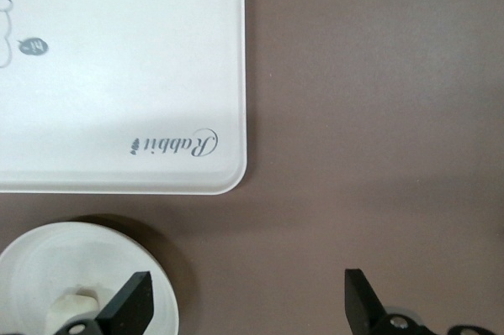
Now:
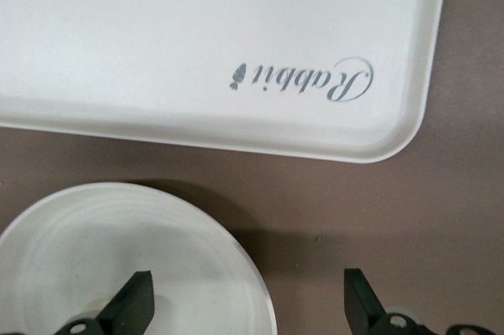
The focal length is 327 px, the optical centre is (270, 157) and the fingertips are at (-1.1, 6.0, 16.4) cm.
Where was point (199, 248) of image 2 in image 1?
[128, 256]
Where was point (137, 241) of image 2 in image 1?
[87, 254]
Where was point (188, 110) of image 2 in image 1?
[107, 170]
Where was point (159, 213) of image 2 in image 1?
[99, 236]
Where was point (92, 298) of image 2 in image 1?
[63, 295]
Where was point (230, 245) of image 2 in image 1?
[146, 254]
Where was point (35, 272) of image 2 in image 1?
[22, 282]
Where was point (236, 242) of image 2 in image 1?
[147, 252]
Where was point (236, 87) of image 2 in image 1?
[135, 153]
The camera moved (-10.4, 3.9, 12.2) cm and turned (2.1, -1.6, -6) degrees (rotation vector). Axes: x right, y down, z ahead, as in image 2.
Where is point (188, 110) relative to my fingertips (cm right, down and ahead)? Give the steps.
Match in image 1: (107, 170)
Lens distortion: small
Corrected for the turn = (107, 170) rotated by (-2.1, 1.6, 6) degrees = (117, 165)
Shift in x = 117 - 188 = -71 px
Pixels from centre = 117 - 270 = -153 px
Depth = (focal length × move right - pixels from centre × move ahead) / shift = (327 × (-10.4) - (-153) × 12.2) / (-71) = (-3400.8 - (-1866.6)) / (-71) = -1534.2 / (-71) = 21.6 cm
Right of the camera = (x - centre x) × depth / focal length = (188 - 270) × 21.6 / 327 = -5.4 cm
Down from the camera = (y - centre y) × depth / focal length = (110 - 157) × 21.6 / 327 = -3.1 cm
From the fingertips = (right, down, depth) - fingertips = (-5.4, -3.1, 21.6) - (-1.1, 6.0, 16.4) = (-4.3, -9.1, 5.2) cm
If I closed now, would that point be between the fingertips? no
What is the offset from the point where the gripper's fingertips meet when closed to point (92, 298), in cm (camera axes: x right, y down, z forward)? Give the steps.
Match in image 1: (63, 295)
Lens distortion: small, but the shift is too small to rely on once the turn is undone
Depth ≈ 22.9 cm
Right of the camera ≈ -12.7 cm
Down from the camera ≈ 10.0 cm
From the fingertips = (right, down, depth) - fingertips = (-12.7, 10.0, 22.9) - (-1.1, 6.0, 16.4) = (-11.6, 4.0, 6.5) cm
If I closed now, would that point be between the fingertips? no
